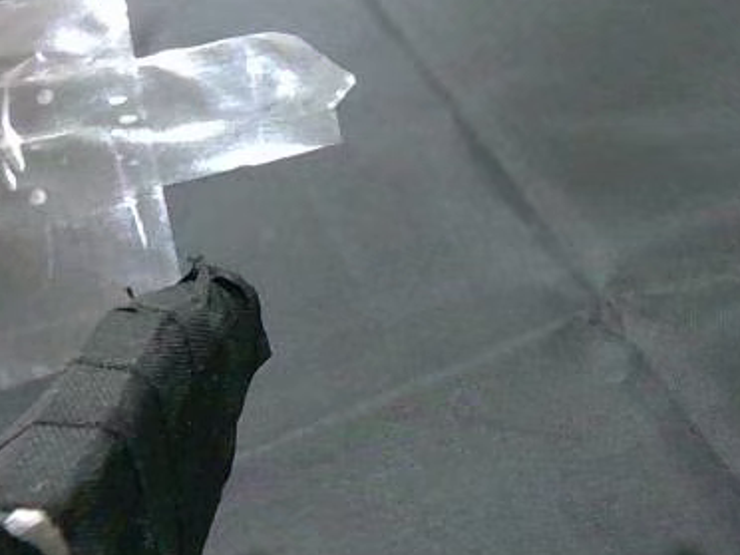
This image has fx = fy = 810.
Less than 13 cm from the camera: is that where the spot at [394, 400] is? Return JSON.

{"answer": false}

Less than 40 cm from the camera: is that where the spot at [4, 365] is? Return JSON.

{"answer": true}

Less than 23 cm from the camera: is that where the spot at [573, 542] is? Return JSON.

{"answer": true}

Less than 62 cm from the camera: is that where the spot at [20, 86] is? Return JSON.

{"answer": true}

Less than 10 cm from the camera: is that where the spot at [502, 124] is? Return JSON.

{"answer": false}

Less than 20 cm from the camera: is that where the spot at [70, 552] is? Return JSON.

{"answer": true}

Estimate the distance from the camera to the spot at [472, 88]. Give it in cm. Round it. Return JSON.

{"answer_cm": 27}

